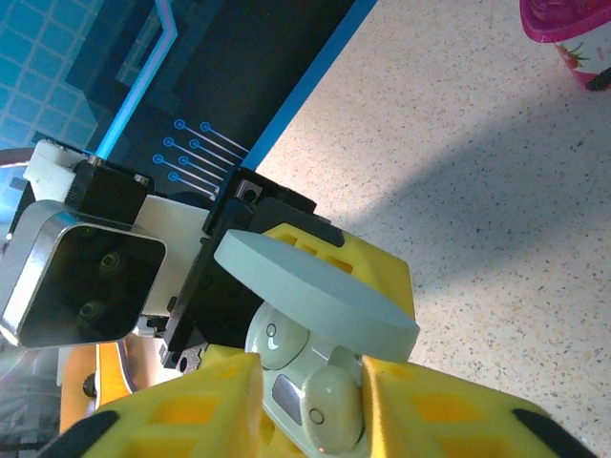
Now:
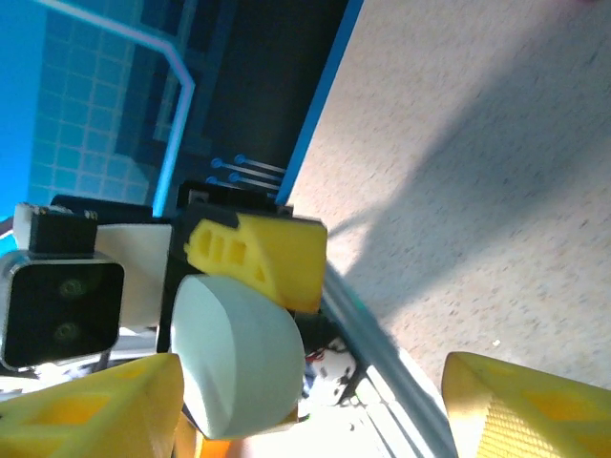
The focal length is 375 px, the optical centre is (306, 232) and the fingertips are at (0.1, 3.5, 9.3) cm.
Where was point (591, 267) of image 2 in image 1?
[539, 327]
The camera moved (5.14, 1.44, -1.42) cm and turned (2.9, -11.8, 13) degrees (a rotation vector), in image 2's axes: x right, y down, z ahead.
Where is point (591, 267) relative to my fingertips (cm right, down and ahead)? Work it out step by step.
Match in image 1: (539, 327)
Lens distortion: small
Corrected for the turn = (539, 327) rotated by (-2.9, 11.8, -13) degrees = (690, 291)
Shift in x = 690 − 591 = 99 px
Pixels from centre = 690 − 306 = 384 px
Depth = (focal length × move right − pixels from centre × move ahead) / shift = (375 × 5.14 − 384 × (-1.42)) / 99 = (1927.5 − (-545.28)) / 99 = 2472.78 / 99 = 25.0 cm
Right of the camera ≈ 19.2 cm
Down from the camera ≈ 2.4 cm
Offset = (right, down, depth) − fingertips = (19.2, 2.4, 25.0) − (0.1, 3.5, 9.3) = (19.1, -1.1, 15.7) cm
Between the fingers? no
